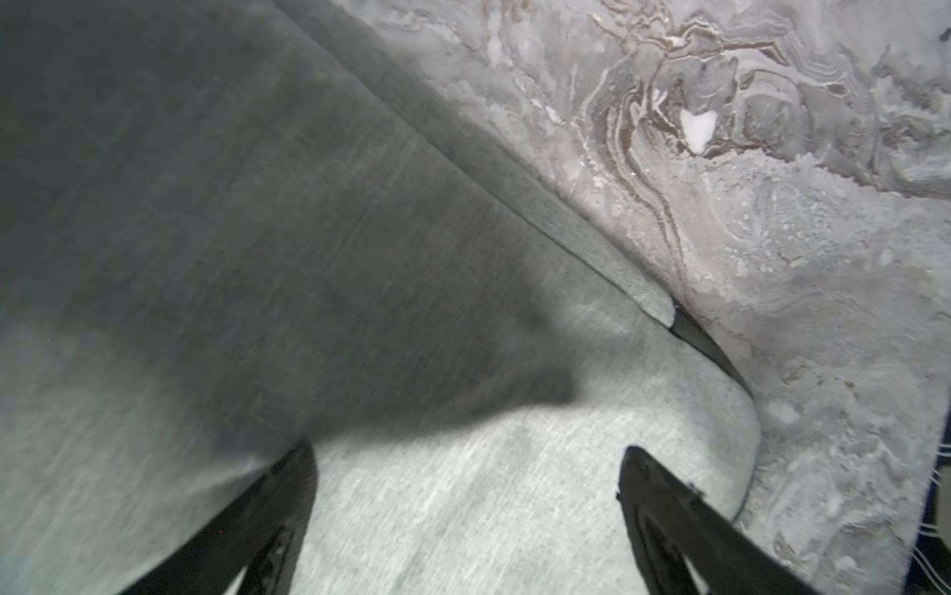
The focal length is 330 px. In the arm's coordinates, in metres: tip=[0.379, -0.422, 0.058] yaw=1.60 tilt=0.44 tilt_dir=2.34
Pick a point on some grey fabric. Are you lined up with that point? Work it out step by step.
Grey fabric: at (269, 277)
Where the gripper would land: (459, 449)
Offset right in the image: about -0.050 m
Offset up in the image: about 0.053 m
Image right, in the arm's axes = (cos(yaw), sin(yaw)) = (cos(1.60), sin(1.60)) = (-0.029, 1.000)
Image up, in the arm's axes = (-sin(yaw), cos(yaw)) = (-1.000, -0.029)
Move = offset right * image right + offset up * image up = -0.050 * (-0.029, 1.000) + 0.053 * (-1.000, -0.029) = (-0.052, -0.052) m
Goal = tip + move = (0.379, -0.422) + (-0.052, -0.052) = (0.327, -0.474) m
Distance to move = sqrt((-0.052)^2 + (-0.052)^2) = 0.074 m
Lined up (within 0.02 m)? 0.074 >= 0.02, so no
